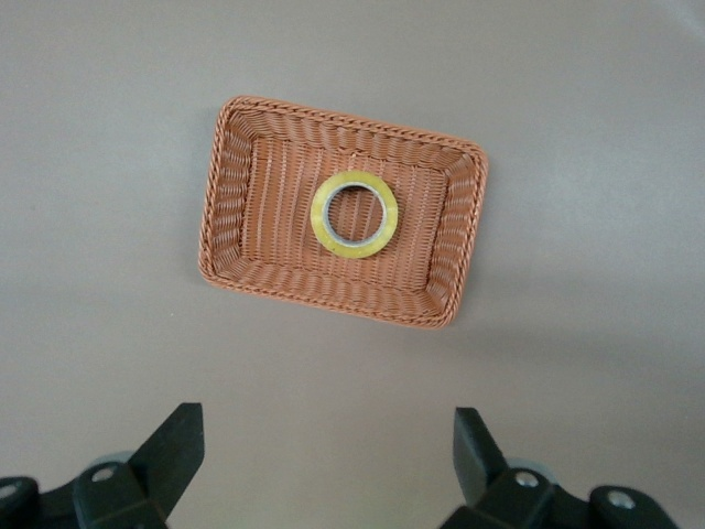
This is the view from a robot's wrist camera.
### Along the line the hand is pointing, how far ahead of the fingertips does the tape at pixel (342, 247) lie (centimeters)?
39.7 cm

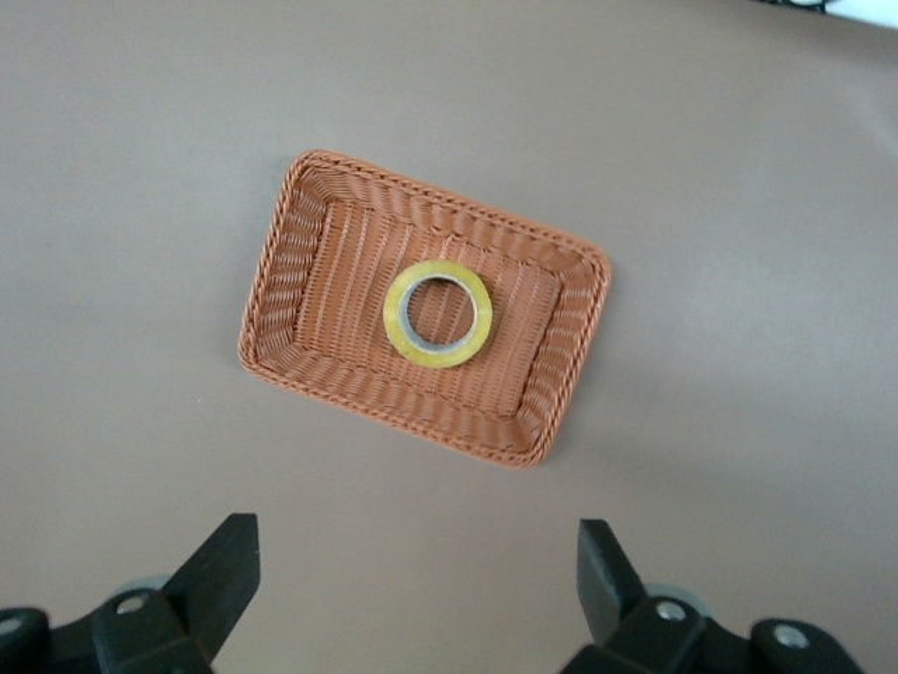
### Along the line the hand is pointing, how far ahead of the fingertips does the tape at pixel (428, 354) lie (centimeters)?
40.9 cm

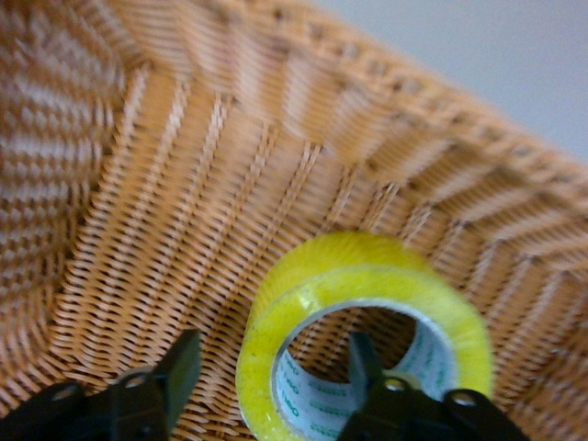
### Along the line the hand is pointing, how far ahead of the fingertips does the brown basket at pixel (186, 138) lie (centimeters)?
2.3 cm

